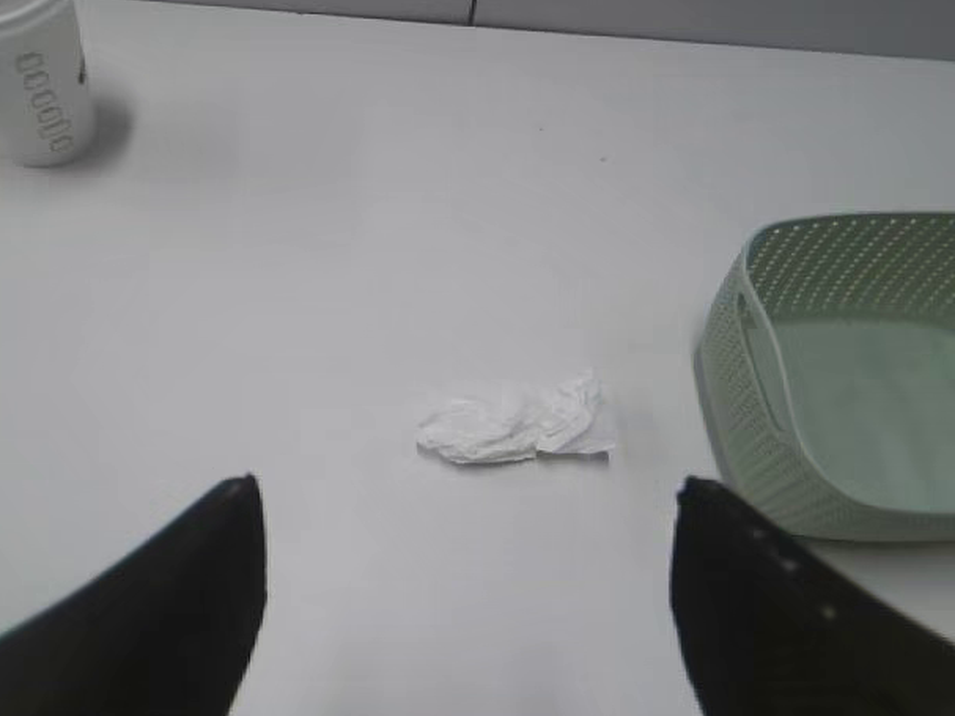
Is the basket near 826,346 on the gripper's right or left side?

right

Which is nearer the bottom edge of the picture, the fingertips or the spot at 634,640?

the spot at 634,640

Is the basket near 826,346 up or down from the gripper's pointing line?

down

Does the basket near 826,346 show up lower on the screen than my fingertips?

no

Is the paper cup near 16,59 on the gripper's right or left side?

left

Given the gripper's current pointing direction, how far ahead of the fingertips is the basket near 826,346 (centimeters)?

33.6cm

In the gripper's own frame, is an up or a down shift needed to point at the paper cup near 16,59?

up

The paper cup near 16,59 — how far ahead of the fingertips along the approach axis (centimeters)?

30.2cm

